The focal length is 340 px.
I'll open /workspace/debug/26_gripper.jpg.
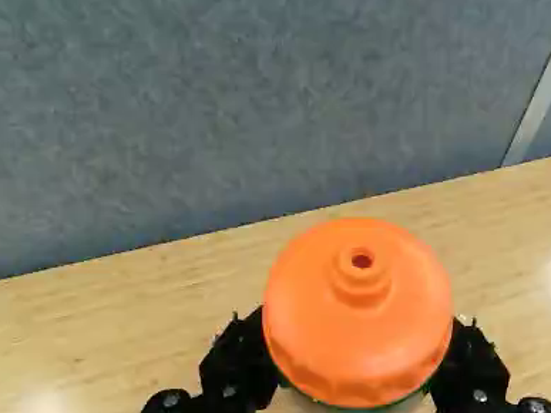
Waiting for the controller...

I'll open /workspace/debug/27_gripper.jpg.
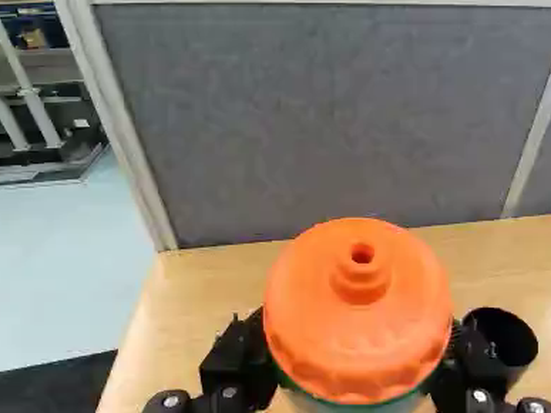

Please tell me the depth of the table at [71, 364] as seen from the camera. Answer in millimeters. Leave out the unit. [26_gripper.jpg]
371

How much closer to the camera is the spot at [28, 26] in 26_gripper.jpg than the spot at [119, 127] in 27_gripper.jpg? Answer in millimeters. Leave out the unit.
366

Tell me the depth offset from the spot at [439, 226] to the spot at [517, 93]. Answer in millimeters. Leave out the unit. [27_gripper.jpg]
-139

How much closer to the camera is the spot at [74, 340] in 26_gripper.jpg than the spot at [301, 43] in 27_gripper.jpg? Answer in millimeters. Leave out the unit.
238

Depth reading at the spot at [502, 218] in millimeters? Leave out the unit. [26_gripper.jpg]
404

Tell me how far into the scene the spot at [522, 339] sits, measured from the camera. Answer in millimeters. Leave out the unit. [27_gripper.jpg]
346

